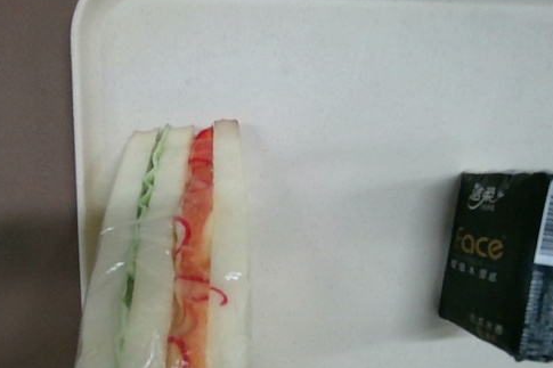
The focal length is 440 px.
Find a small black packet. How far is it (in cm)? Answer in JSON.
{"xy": [514, 263], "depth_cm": 17.3}
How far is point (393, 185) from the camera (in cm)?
21.9
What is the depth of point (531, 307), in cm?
16.3
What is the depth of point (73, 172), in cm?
20.3
